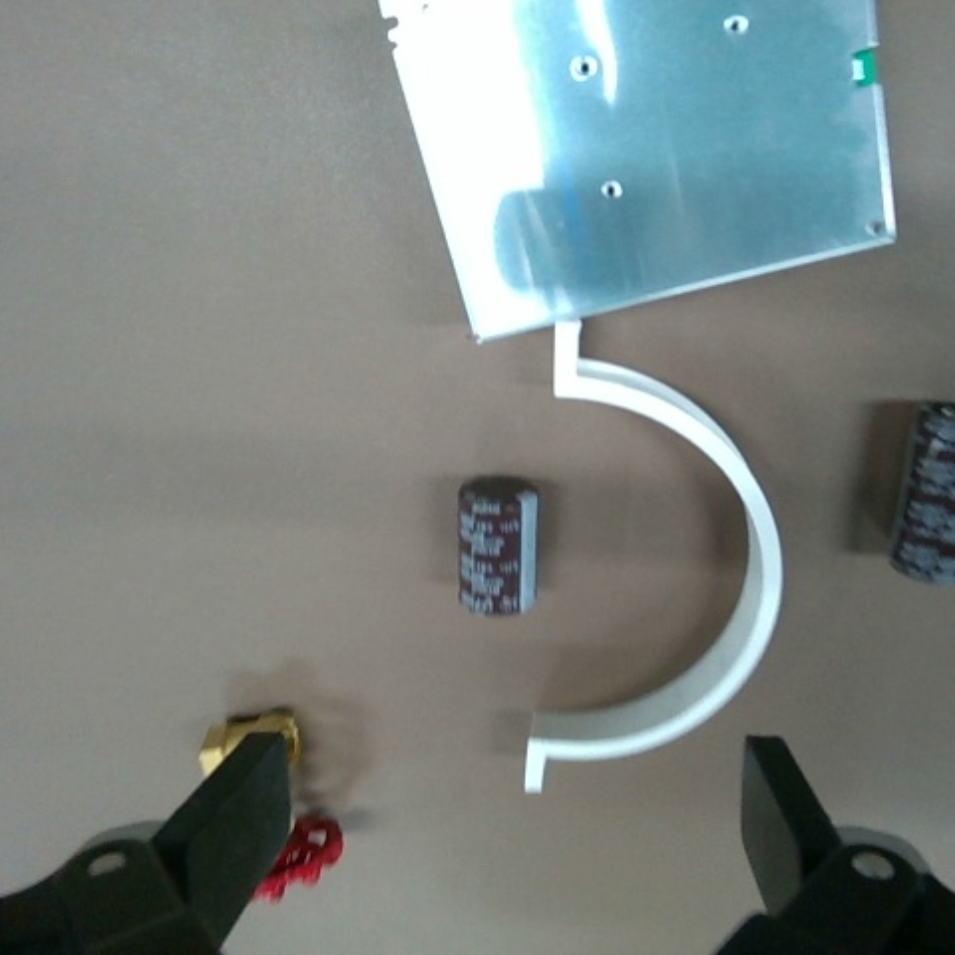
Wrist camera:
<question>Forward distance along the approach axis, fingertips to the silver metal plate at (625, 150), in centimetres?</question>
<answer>6.9 centimetres or so.</answer>
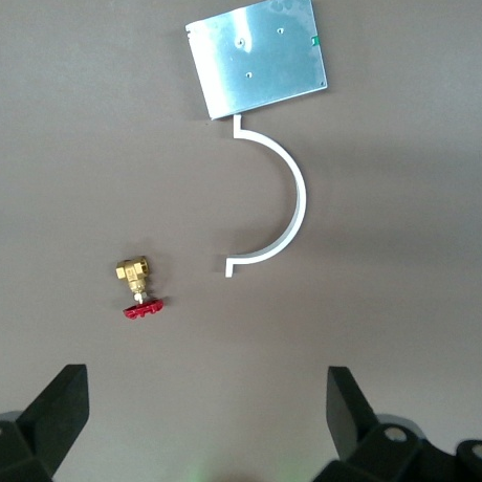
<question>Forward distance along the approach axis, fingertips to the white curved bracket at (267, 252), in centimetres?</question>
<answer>34.3 centimetres or so.</answer>
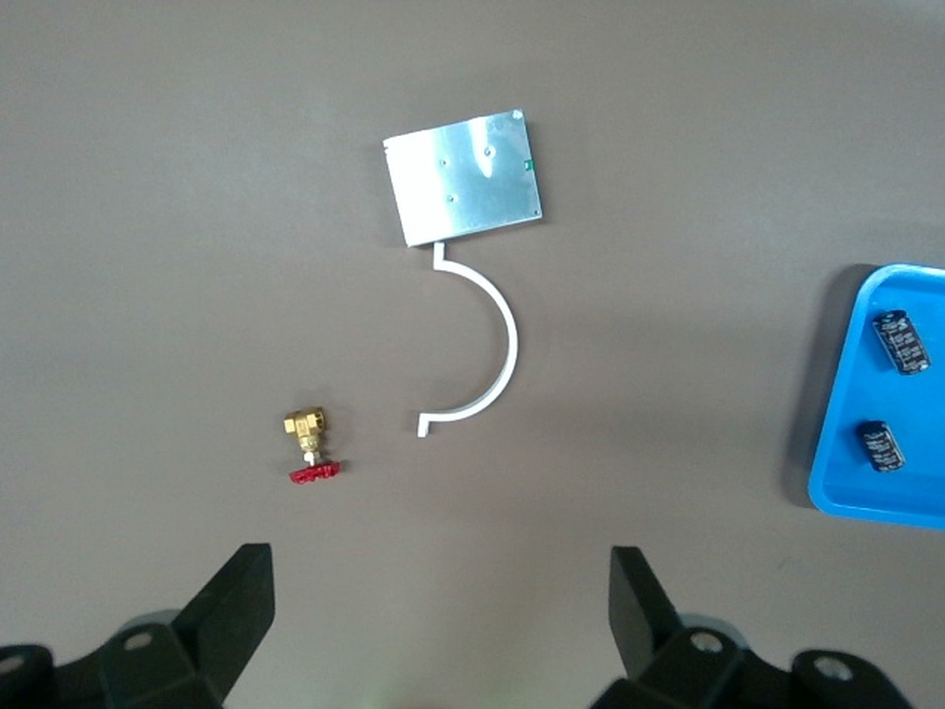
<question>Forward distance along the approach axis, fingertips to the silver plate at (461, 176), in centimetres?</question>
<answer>38.0 centimetres or so.</answer>
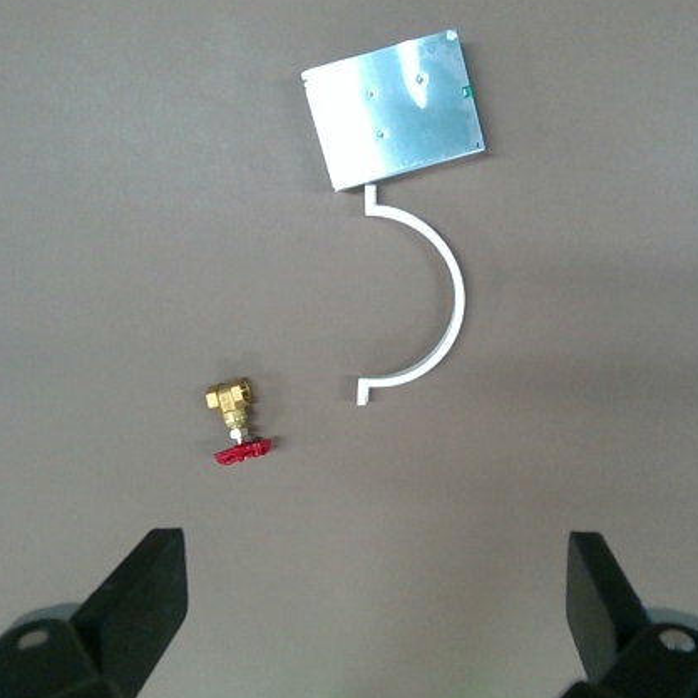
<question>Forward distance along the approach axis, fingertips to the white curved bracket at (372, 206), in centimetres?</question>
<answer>40.5 centimetres or so.</answer>
